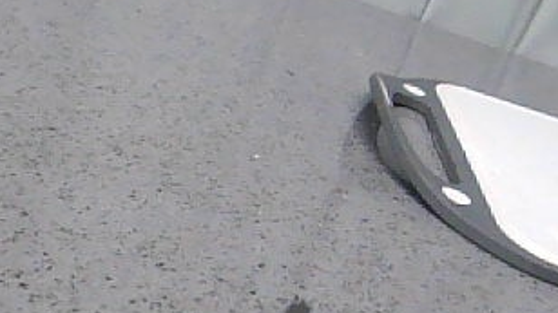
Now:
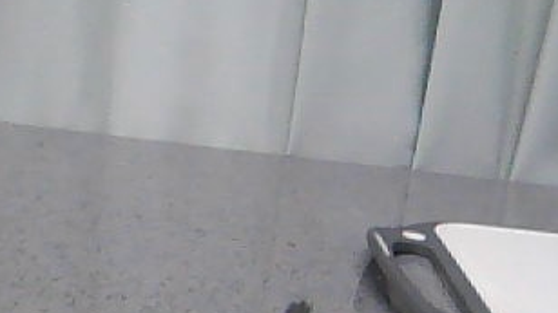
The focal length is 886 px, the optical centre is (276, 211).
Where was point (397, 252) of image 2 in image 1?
[396, 103]
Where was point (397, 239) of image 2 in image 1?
[397, 90]
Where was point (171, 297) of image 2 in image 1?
[163, 101]
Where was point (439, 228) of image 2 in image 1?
[440, 88]
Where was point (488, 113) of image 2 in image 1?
out of view
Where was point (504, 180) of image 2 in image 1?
[510, 51]
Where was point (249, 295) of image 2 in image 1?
[241, 116]
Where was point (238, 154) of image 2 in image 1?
out of view
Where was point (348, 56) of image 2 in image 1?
out of view
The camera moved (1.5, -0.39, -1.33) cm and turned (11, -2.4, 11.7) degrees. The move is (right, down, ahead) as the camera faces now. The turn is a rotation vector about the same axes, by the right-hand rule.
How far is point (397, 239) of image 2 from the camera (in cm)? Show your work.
Same point in image 1: (397, 90)
Lens distortion: small
With the camera's turn undone = (397, 90) rotated by (-11, 2.4, -11.7) degrees = (424, 234)
Disparity in x = 424 - 397 = 27 px
Pixels from centre = 424 - 276 = 148 px
Depth = (focal length * move right - pixels from centre * move ahead) / disparity = (886 * 1.5 - 148 * (-1.33)) / 27 = (1329 - (-196.84)) / 27 = 1525.84 / 27 = 56.5 cm
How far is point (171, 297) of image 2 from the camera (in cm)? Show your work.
Same point in image 1: (163, 101)
Lens distortion: small
With the camera's turn undone = (163, 101) rotated by (-11, 2.4, -11.7) degrees = (198, 292)
Disparity in x = 198 - 171 = 27 px
Pixels from centre = 198 - 276 = -78 px
Depth = (focal length * move right - pixels from centre * move ahead) / disparity = (886 * 1.5 - (-78) * (-1.33)) / 27 = (1329 - 103.74) / 27 = 1225.26 / 27 = 45.4 cm
